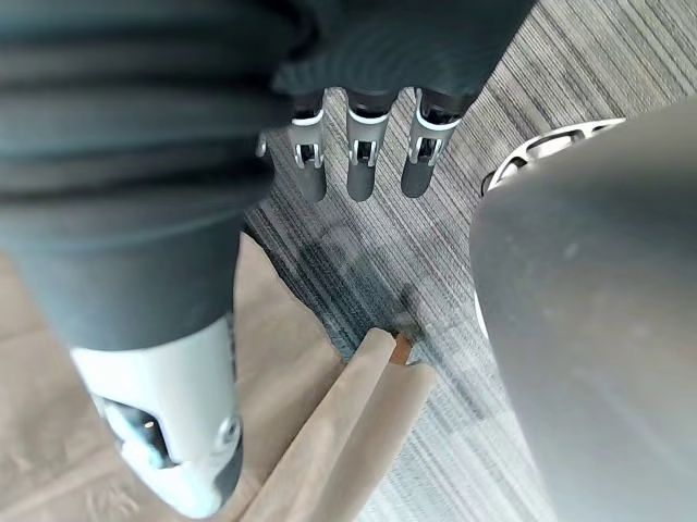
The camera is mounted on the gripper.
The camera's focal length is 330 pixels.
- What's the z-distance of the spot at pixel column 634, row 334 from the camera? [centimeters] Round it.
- 9 cm.
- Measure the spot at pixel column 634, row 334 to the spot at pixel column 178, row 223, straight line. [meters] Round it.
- 0.11 m.
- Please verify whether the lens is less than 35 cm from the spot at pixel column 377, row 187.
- No.
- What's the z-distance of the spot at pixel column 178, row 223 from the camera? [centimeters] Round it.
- 5 cm.
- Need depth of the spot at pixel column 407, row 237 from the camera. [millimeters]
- 592 mm.
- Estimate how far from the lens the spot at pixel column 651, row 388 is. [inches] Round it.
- 3 in.
